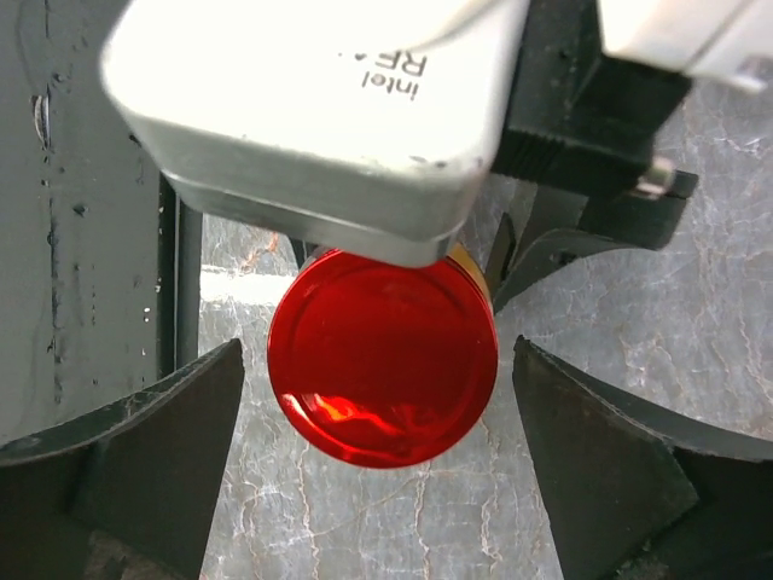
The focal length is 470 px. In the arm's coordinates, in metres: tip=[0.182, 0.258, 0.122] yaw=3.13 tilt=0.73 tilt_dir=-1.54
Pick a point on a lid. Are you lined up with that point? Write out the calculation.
Lid: at (382, 358)
Spot straight below the gripper: (378, 357)
Gap right in the image ~ 0.002 m
Gap up in the image ~ 0.005 m
Image right, in the arm's axes = (cos(yaw), sin(yaw)) = (cos(3.13), sin(3.13)) = (-1.000, 0.012)
Image up, in the arm's axes = (-sin(yaw), cos(yaw)) = (-0.012, -1.000)
Move = gap right * image right + gap up * image up = 0.002 * (-1.000, 0.012) + 0.005 * (-0.012, -1.000) = (-0.002, -0.005) m
New position = tip + move = (0.182, 0.258) + (-0.002, -0.005) = (0.180, 0.253) m
Length of the move = sqrt((-0.002)**2 + (-0.005)**2) = 0.005 m
Lined up (within 0.02 m)? 0.005 < 0.02, so yes
